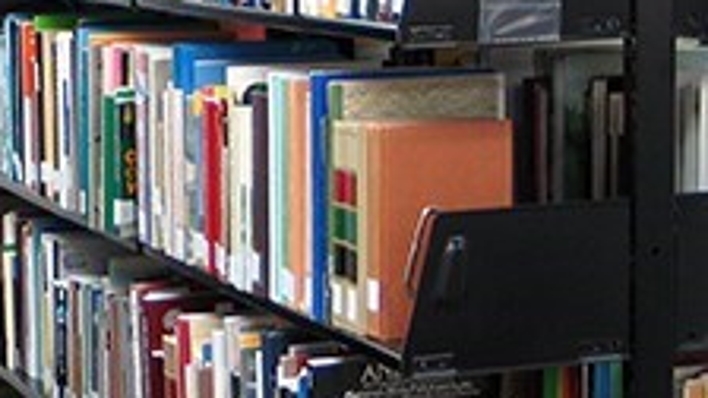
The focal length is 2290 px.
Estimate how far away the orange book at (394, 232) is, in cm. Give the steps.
Edge pixels: (398, 122), (398, 344)
Actual span: about 25.8 cm
Span in the image = 344 - 122 = 222 px
Distance from the camera = focal length * actual span / span in the image = 2290 * 25.8 / 222 = 266.1 cm
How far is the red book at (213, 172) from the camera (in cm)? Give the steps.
Edge pixels: (213, 88), (213, 275)
Actual span: about 26.7 cm
Span in the image = 275 - 88 = 187 px
Distance from the camera = focal length * actual span / span in the image = 2290 * 26.7 / 187 = 327.0 cm
